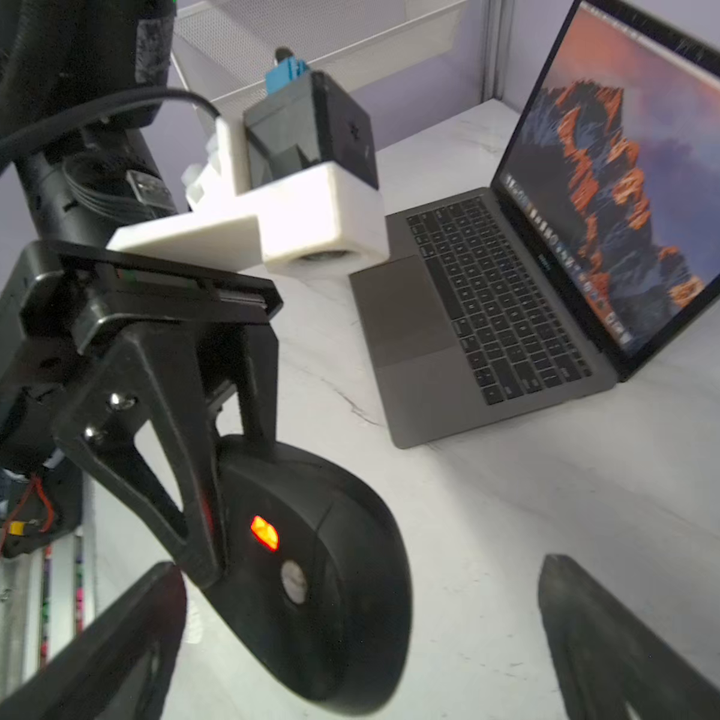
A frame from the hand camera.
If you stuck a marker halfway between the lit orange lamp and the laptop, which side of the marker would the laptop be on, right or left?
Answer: right
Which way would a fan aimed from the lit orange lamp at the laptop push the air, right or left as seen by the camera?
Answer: right
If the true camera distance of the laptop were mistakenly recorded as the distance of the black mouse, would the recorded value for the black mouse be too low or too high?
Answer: too high
